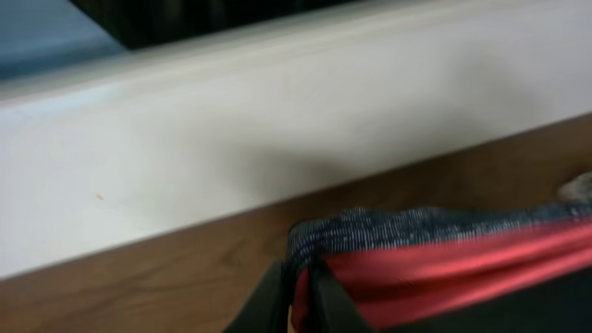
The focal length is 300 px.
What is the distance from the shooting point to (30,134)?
1.308 feet

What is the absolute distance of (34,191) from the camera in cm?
47.4

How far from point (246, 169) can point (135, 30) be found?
0.928ft

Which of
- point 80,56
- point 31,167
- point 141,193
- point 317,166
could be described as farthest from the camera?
point 317,166

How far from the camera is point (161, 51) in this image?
37.8 cm

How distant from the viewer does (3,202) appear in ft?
1.564

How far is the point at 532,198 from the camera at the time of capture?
619mm

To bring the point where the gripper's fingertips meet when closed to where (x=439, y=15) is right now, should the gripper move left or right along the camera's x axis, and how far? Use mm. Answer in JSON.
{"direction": "right", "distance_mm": 201}

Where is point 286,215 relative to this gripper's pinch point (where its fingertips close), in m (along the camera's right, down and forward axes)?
(-0.025, 0.072, 0.555)

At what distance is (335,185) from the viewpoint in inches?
26.92

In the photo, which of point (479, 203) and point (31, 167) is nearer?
point (31, 167)

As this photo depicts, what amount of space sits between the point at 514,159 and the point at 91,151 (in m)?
0.838

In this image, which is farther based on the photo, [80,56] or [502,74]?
[502,74]

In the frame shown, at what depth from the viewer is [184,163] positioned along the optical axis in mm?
513

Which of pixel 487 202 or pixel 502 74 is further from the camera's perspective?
pixel 487 202

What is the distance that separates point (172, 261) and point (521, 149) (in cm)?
81.6

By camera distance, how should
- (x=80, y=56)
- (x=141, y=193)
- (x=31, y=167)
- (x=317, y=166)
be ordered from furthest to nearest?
(x=317, y=166) > (x=141, y=193) > (x=31, y=167) > (x=80, y=56)

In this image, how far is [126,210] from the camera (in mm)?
568

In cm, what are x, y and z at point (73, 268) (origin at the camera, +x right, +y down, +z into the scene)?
(-47.1, 21.3, 62.3)

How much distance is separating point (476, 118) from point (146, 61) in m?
0.628

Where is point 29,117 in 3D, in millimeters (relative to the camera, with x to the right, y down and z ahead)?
(-343, -64, 379)

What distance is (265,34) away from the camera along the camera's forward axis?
38.2cm

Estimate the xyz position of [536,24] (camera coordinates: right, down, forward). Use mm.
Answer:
(385, -230, 479)

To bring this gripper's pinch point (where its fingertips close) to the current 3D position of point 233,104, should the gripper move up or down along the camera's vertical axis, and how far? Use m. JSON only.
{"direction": "up", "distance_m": 0.127}

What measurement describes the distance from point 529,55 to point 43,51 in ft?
2.448

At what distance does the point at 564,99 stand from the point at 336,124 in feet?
1.811

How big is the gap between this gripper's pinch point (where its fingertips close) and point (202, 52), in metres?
0.351
